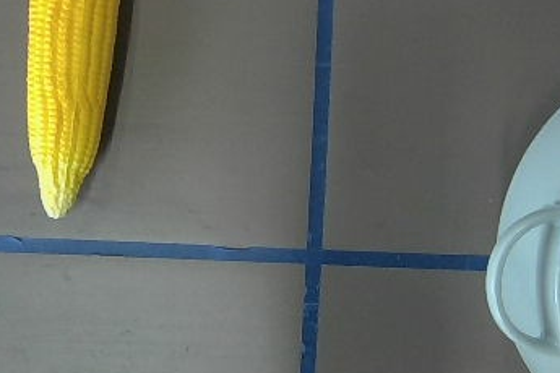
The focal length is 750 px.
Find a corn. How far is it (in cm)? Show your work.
Position in the image: (73, 39)
Edge pixels: (27, 57), (116, 64)
Size in the image = sqrt((116 - 27)^2 + (64 - 57)^2) = 89 px
Real size ≈ 5.1 cm
Distance = focal length * real size / size in the image = 750 * 5.1 / 89 = 43.0 cm
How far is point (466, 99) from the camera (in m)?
0.466
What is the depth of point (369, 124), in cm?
46.9
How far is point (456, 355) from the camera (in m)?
0.482
